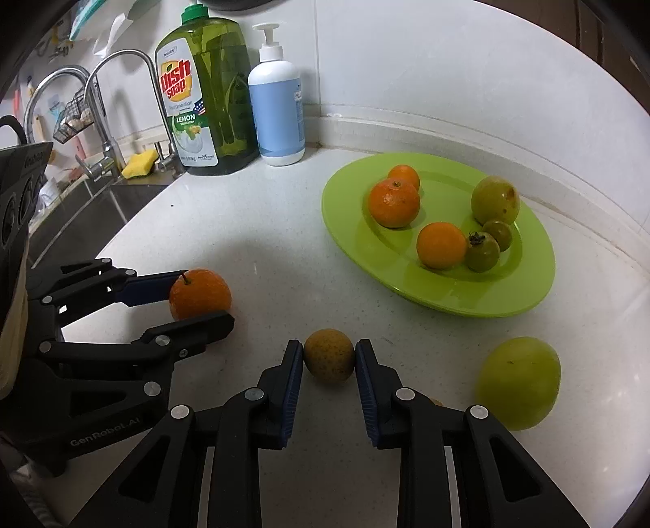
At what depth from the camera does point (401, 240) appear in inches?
7.34

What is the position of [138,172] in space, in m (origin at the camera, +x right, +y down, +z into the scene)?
(-0.387, -0.217, 0.366)

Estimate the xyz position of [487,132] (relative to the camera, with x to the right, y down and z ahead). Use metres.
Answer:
(0.201, -0.185, 0.229)

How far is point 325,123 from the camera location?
295 millimetres

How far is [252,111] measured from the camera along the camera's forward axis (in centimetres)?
23.6

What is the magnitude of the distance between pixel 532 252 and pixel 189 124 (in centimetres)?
38.6

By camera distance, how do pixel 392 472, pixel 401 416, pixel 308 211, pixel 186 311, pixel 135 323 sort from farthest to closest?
pixel 308 211, pixel 135 323, pixel 186 311, pixel 392 472, pixel 401 416

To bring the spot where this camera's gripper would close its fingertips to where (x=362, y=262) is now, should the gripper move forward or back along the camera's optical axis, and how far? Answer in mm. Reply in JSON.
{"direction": "forward", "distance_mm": 25}

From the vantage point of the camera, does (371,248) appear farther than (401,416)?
Yes

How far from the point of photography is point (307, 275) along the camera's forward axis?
0.572ft

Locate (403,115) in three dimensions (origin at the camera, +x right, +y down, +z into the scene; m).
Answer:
(0.096, -0.210, 0.262)

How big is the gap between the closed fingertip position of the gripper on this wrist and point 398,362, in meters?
0.040

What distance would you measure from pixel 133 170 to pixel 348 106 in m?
0.442

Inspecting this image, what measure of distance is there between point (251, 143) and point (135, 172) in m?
0.315

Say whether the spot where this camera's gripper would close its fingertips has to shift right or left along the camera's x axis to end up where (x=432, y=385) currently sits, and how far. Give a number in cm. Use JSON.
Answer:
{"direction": "right", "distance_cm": 5.7}

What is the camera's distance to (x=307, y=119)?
29.9 centimetres

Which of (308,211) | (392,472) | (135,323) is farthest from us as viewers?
(308,211)

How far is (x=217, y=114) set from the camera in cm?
22.0

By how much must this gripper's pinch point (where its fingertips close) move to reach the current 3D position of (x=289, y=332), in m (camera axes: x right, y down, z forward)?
(-0.024, -0.005, 0.018)

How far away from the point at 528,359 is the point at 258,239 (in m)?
0.202

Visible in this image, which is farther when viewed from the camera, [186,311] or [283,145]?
[283,145]

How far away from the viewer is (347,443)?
0.105m

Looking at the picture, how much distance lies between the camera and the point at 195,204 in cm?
24.5

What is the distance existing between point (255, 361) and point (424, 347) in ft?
0.326

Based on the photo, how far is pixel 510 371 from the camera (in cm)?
8.6

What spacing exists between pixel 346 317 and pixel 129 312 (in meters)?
0.174

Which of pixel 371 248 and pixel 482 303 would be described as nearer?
pixel 482 303
